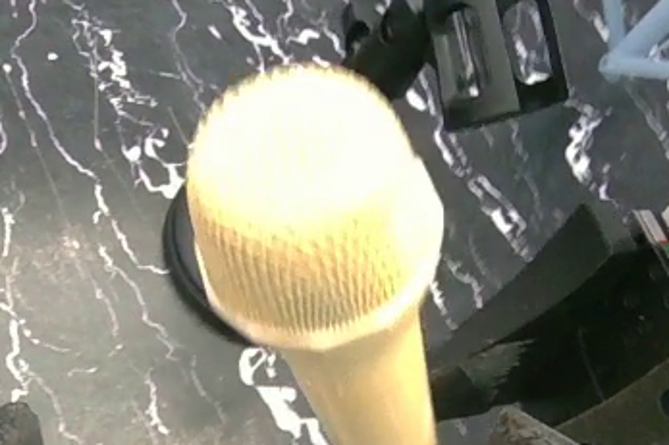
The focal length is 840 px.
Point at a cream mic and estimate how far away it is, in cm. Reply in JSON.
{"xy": [315, 203], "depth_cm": 13.8}
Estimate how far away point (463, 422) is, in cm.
45.7
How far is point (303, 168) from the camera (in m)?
0.140
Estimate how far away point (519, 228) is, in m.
0.527
